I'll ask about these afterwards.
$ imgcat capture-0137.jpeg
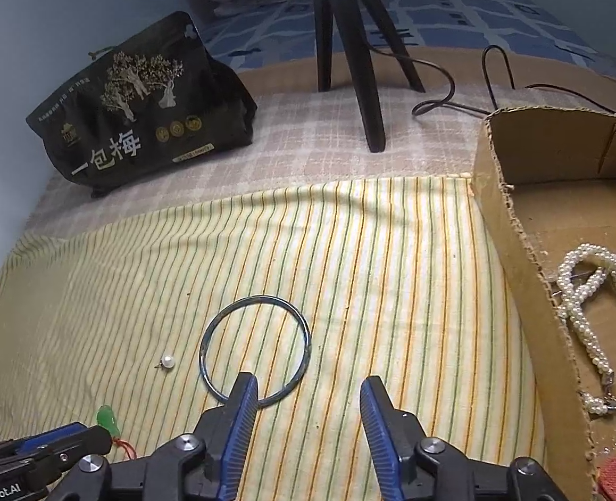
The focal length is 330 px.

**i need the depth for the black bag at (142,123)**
About 280mm

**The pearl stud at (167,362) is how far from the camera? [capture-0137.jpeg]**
About 193mm

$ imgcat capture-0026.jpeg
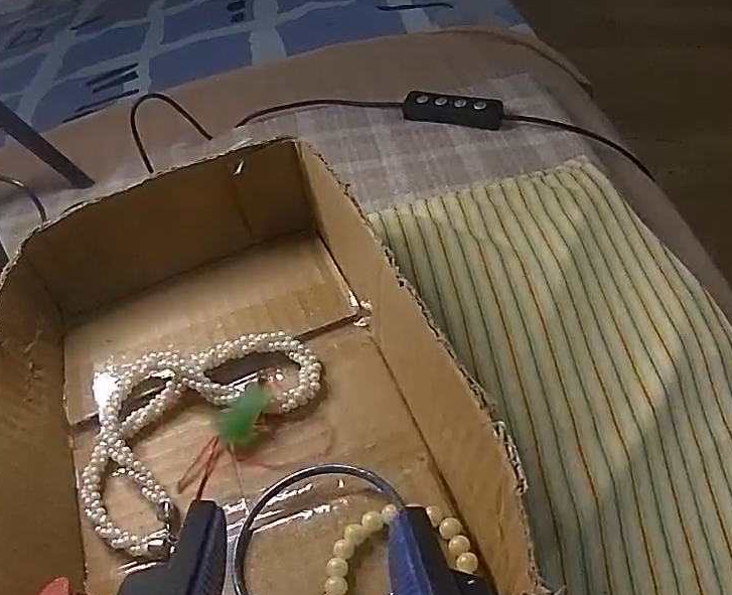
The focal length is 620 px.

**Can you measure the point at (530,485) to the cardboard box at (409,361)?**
About 69mm

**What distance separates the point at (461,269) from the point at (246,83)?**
About 299mm

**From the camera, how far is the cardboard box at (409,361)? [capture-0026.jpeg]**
About 246mm

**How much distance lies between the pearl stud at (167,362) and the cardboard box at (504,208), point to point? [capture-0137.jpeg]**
About 215mm

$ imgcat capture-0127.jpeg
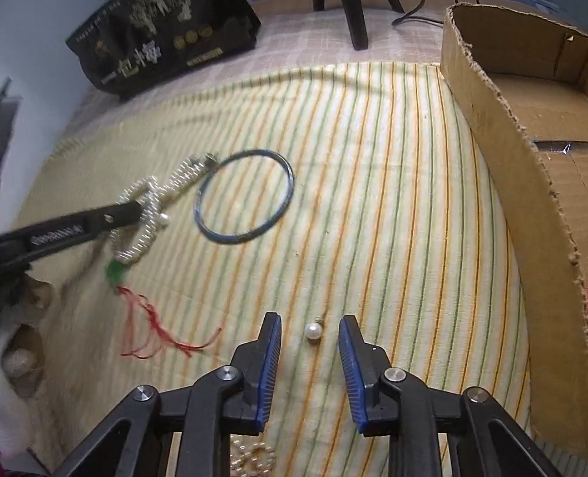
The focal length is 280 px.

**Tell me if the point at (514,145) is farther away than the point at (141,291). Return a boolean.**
False

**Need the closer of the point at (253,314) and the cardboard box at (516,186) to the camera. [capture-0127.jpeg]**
The cardboard box at (516,186)

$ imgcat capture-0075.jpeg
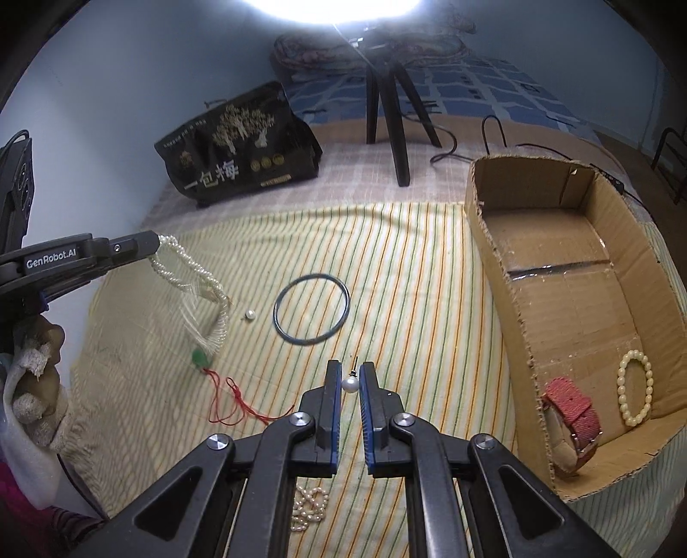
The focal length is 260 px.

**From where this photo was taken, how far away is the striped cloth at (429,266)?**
About 223mm

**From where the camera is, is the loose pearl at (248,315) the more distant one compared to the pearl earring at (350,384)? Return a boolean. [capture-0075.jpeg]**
True

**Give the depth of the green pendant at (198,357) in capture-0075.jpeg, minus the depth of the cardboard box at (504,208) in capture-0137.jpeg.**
106mm

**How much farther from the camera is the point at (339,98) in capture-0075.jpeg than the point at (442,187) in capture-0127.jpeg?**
408mm

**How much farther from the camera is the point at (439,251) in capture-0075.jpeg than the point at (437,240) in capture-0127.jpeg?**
96mm

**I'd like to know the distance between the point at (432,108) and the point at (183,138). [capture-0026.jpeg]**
About 191mm

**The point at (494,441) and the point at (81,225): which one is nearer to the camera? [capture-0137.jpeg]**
The point at (494,441)

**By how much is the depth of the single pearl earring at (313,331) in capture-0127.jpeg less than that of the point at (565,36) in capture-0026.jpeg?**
1113mm

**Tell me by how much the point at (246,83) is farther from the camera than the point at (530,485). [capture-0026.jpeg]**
About 274mm

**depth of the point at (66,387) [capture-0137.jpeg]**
About 205mm

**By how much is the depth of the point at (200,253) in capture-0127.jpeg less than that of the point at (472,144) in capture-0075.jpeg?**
136mm

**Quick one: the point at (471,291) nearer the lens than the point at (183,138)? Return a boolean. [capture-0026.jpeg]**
True

